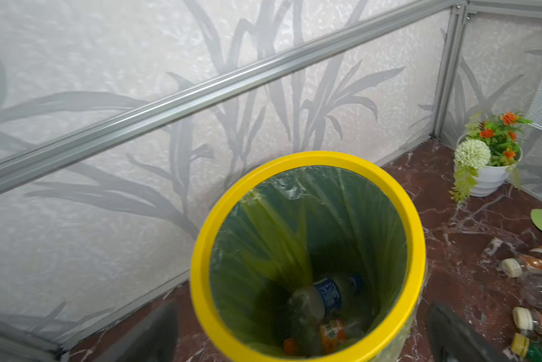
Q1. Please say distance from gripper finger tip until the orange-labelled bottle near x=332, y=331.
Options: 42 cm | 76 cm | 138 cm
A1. 42 cm

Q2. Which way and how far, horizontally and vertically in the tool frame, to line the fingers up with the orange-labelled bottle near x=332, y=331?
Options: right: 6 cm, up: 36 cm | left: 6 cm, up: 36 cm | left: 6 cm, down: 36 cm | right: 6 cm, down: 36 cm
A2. right: 6 cm, down: 36 cm

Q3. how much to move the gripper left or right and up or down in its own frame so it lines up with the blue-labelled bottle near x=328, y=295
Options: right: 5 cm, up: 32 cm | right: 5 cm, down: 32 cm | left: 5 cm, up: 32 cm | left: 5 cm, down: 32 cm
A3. right: 5 cm, down: 32 cm

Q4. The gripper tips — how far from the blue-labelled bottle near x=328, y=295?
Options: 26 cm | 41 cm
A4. 41 cm

